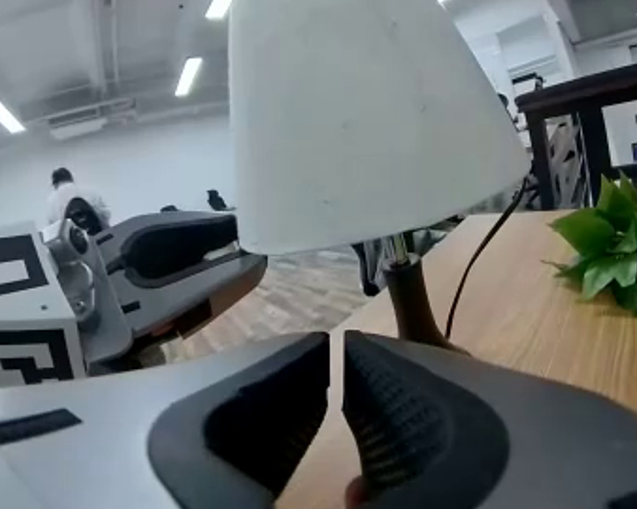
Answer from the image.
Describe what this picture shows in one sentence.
A gripper's dark-padded jaws point toward a lamp with a white shade on a wooden table, with a green leafy plant to the right, another gripper to the left, and a person seated in the background of a large room.
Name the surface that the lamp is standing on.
A light wooden tabletop
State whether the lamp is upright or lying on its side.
Upright, appearing slightly tilted
Check whether the distance from the camera to pixel (300, 225) is below 0.06 m. Reply YES or NO.
NO
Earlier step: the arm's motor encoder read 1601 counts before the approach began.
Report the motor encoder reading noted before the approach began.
1601 counts
Depth check: which is nearer the camera, pixel (287, 244) or the slim dark stem at (413, 300)?
pixel (287, 244)
